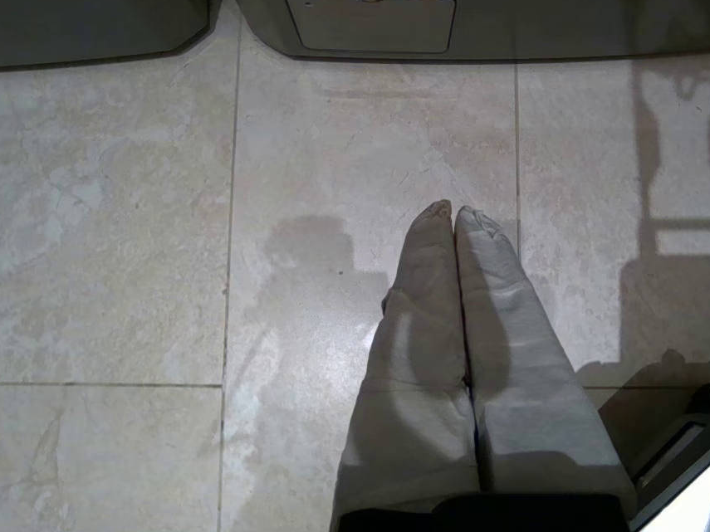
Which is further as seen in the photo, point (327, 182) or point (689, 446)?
point (327, 182)

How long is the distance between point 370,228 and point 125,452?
37.6 cm

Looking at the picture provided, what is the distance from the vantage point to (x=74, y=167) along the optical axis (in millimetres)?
671

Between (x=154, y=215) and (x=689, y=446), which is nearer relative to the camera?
(x=689, y=446)

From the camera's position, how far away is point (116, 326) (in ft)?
2.151

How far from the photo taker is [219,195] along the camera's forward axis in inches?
25.84

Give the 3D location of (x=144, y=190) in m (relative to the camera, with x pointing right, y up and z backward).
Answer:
(-0.245, 0.089, -0.663)

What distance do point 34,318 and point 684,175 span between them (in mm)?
776

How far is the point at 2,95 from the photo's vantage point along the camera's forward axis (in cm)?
68.3

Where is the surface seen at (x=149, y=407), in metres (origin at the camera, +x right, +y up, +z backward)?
(-0.233, -0.161, -0.646)

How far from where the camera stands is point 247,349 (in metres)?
0.640

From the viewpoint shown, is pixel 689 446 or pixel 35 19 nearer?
pixel 689 446

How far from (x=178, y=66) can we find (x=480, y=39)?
357mm

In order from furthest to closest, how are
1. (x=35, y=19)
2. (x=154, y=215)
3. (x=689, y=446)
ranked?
(x=154, y=215)
(x=35, y=19)
(x=689, y=446)

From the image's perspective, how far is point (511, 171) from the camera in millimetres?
630

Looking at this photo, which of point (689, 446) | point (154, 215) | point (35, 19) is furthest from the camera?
point (154, 215)

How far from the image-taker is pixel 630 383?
0.598 m

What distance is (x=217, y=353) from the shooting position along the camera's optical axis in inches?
25.31

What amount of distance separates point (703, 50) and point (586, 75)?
5.46 inches

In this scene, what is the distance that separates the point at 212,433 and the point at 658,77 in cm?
66.7

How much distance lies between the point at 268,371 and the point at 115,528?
0.800ft

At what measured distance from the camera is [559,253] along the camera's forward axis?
0.617 meters

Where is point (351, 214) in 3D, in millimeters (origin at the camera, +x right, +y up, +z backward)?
(-3, 61, -642)
